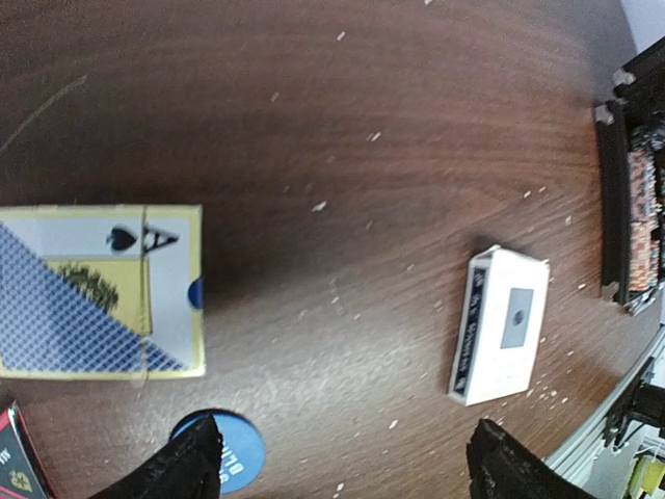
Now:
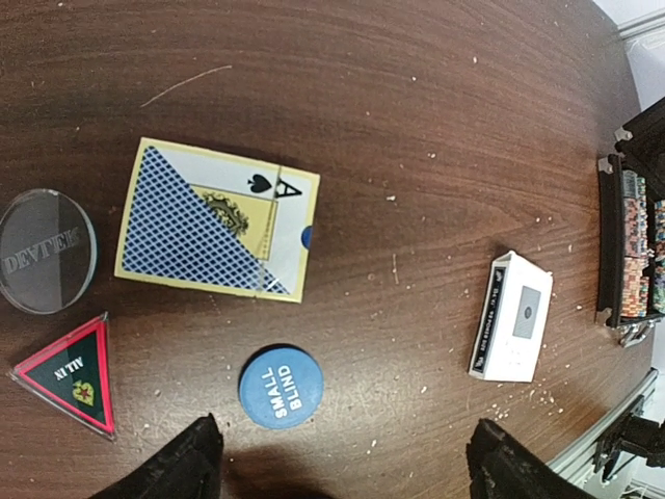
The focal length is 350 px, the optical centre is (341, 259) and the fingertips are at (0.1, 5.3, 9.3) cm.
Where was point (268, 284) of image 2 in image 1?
[159, 362]
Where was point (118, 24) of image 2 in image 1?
out of view
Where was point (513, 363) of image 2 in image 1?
[503, 378]
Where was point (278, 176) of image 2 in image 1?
[144, 222]
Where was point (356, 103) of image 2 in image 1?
[257, 86]
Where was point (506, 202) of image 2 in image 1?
[484, 179]
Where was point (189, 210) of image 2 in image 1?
[49, 291]
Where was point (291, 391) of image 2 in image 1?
[227, 457]
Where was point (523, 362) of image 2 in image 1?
[514, 374]
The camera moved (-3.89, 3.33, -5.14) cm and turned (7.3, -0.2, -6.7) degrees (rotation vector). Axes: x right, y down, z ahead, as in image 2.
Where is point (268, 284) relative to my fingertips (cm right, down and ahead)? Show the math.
Same point in image 1: (159, 362)
Lens distortion: too large to triangulate
Depth ≈ 16.4 cm
Right of the camera = (x − centre x) × depth ÷ focal length = (268 − 341) × 16.4 ÷ 350 = -3.4 cm
Down from the camera = (y − centre y) × depth ÷ focal length = (284 − 259) × 16.4 ÷ 350 = 1.2 cm
From the fingertips = (right, down, depth) − fingertips = (-3.4, 1.2, 16.4) − (0.1, 5.3, 9.3) = (-3.5, -4.1, 7.1) cm
Would the fingertips close on that exact spot? no
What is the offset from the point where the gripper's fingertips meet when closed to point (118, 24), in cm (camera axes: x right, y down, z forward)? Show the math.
Same point in image 1: out of view, so can't triangulate
Depth ≈ 14.2 cm
Right of the camera ≈ -12.8 cm
Down from the camera ≈ -13.5 cm
From the fingertips = (right, down, depth) − fingertips = (-12.8, -13.5, 14.2) − (0.1, 5.3, 9.3) = (-12.9, -18.8, 4.9) cm
Would the fingertips close on that exact spot? no
